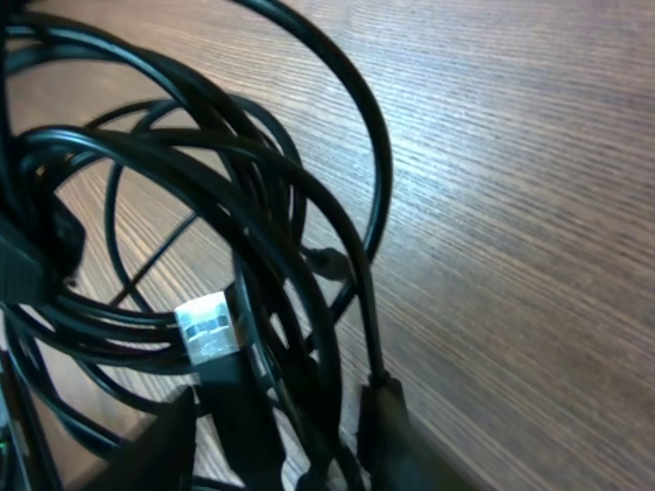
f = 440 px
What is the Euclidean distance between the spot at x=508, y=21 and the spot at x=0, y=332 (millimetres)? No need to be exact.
About 606 millimeters.
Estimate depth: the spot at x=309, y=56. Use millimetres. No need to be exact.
About 280 millimeters.
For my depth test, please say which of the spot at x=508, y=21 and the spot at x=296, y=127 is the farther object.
The spot at x=296, y=127.
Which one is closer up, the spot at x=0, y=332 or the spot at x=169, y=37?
The spot at x=169, y=37.
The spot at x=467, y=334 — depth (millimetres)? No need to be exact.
About 191 millimeters.
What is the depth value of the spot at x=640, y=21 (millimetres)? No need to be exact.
About 179 millimeters.
